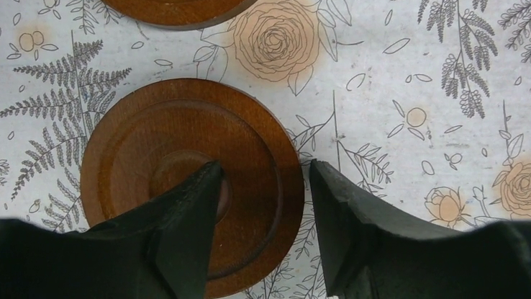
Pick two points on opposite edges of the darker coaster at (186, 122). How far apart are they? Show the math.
True span ~ 10.7 cm
Opposite edges: (101, 118), (294, 237)
Apparent span = sqrt((294 - 101)**2 + (237 - 118)**2) = 227 px
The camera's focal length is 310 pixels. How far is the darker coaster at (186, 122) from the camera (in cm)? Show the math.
Distance from the camera = focal length * true span / apparent span = 310 * 10.7 / 227 = 14.6 cm
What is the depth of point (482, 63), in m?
0.142
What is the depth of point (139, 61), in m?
0.152
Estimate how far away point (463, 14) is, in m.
0.140
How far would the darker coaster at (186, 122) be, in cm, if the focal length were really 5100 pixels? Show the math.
Distance from the camera = focal length * true span / apparent span = 5100 * 10.7 / 227 = 240.4 cm
